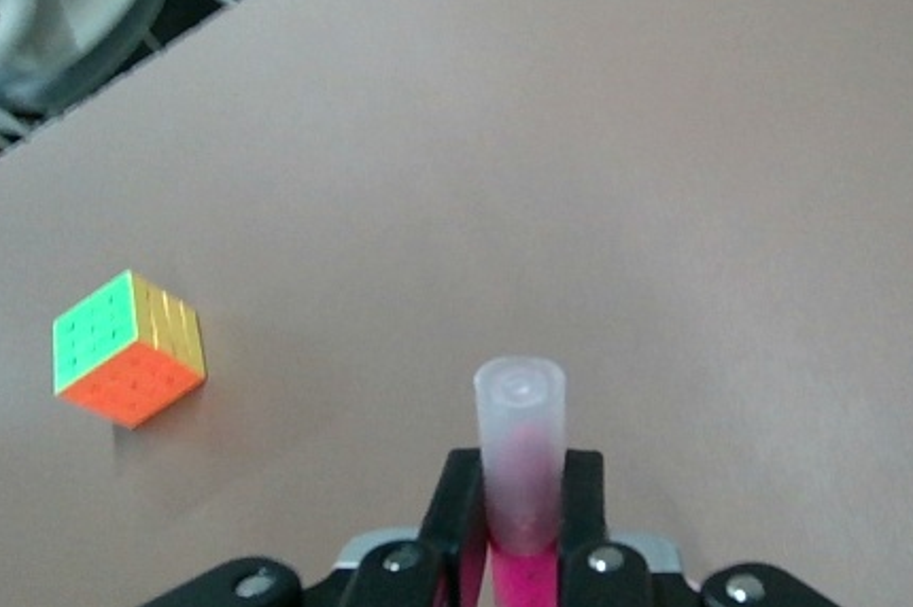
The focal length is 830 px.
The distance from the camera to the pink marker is 0.14 meters.
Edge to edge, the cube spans 0.09 meters.
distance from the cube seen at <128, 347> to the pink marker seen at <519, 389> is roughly 0.42 meters
